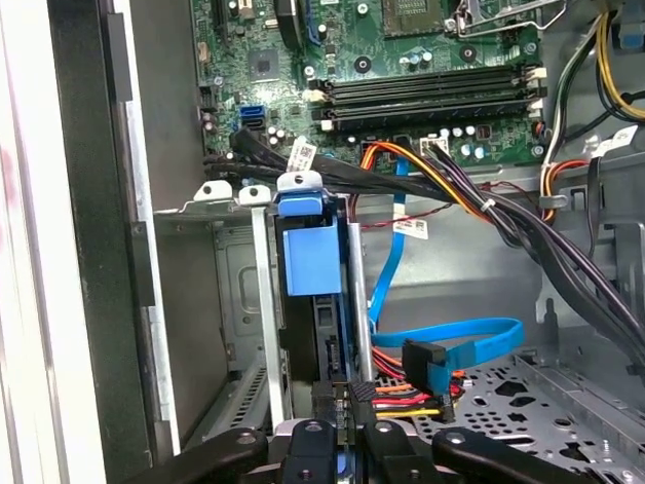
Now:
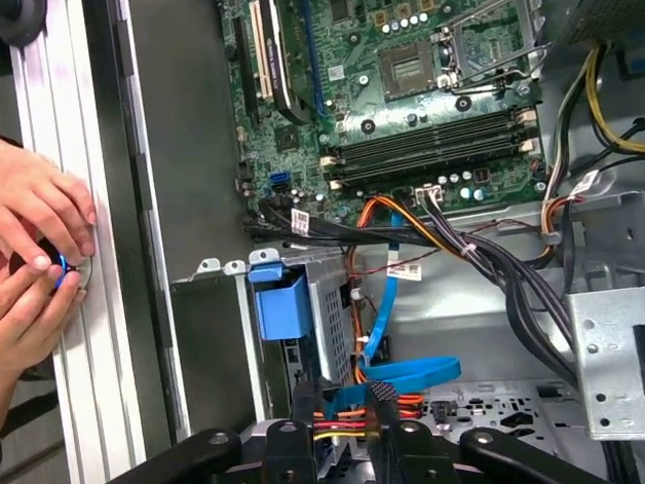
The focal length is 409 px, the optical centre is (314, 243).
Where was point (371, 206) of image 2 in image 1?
[372, 152]
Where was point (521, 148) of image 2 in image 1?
[530, 106]
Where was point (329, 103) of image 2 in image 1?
[322, 28]
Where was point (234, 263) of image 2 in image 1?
[253, 189]
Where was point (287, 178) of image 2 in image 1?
[261, 113]
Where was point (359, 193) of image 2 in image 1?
[352, 139]
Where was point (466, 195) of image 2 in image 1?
[467, 152]
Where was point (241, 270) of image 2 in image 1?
[264, 199]
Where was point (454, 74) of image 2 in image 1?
[462, 19]
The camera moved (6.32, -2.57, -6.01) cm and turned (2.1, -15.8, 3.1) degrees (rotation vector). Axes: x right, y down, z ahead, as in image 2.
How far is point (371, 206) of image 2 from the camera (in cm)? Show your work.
Same point in image 1: (372, 152)
Lens distortion: small
Without the rotation = (372, 152) rotated by (-2.1, 15.8, -3.1) degrees = (489, 155)
Parallax in x = 489 - 371 = 118 px
Pixels from centre = 489 - 314 = 175 px
Depth = (focal length * move right - pixels from centre * move ahead) / parallax = (409 * 6.32 - 175 * (-6.01)) / 118 = (2584.88 - (-1051.75)) / 118 = 3636.63 / 118 = 30.8 cm
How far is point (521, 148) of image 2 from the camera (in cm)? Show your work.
Same point in image 1: (530, 106)
Lens distortion: small
Without the rotation = (530, 106) rotated by (-2.1, 15.8, -3.1) degrees = (689, 78)
Parallax in x = 689 - 521 = 168 px
Pixels from centre = 689 - 314 = 375 px
Depth = (focal length * move right - pixels from centre * move ahead) / parallax = (409 * 6.32 - 375 * (-6.01)) / 168 = (2584.88 - (-2253.75)) / 168 = 4838.63 / 168 = 28.8 cm
